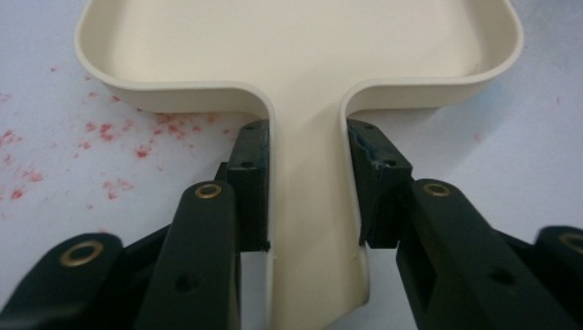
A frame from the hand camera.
Who's closer to the camera, the surface at column 290, row 186 or the dustpan at column 303, row 41? -> the surface at column 290, row 186
depth of the surface at column 340, row 54
Measure in centimetres. -> 12.9 centimeters
What's the as-the-crow-flies distance from the dustpan at column 303, row 41 to the surface at column 299, row 178? Measure in centimetres. -> 6.5 centimeters
depth of the surface at column 223, row 230
Measure in centimetres. -> 5.7 centimeters
Tell me the distance from the viewpoint to the surface at column 299, row 178. Measure in centimetres. -> 10.5 centimeters
Would you say the surface at column 382, row 114 lies more than 9 centimeters from where the camera is? -> yes
